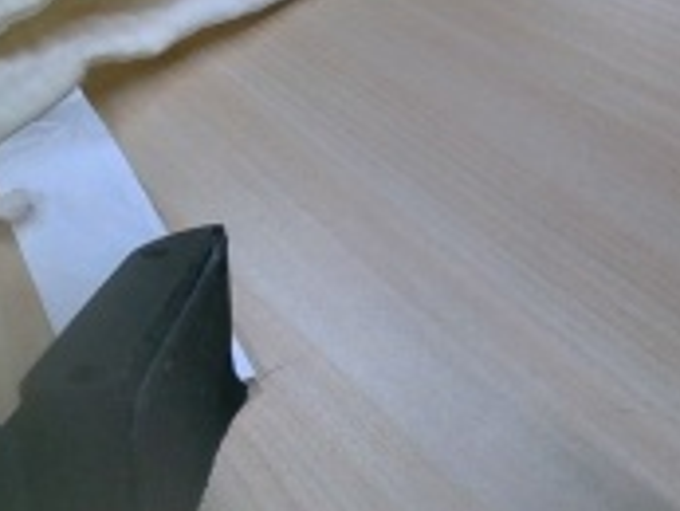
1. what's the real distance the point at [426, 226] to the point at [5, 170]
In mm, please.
102
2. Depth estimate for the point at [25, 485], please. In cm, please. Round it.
7
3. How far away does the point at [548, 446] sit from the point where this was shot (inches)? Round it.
5
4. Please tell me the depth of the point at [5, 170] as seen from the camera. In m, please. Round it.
0.21
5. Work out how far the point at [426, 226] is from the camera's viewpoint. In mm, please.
172
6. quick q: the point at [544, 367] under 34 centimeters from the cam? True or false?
true
